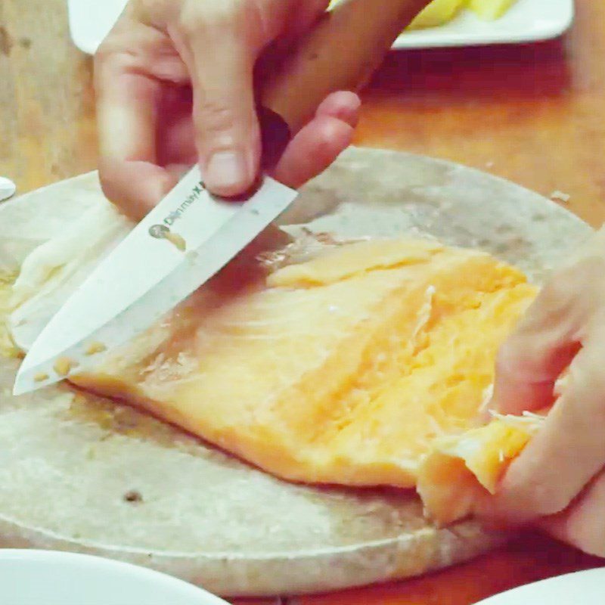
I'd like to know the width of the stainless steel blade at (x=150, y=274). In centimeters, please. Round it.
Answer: 3 cm
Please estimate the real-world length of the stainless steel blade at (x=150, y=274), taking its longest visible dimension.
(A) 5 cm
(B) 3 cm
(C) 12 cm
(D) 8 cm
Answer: (C) 12 cm
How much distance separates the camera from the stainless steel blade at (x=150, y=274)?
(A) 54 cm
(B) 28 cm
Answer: (A) 54 cm
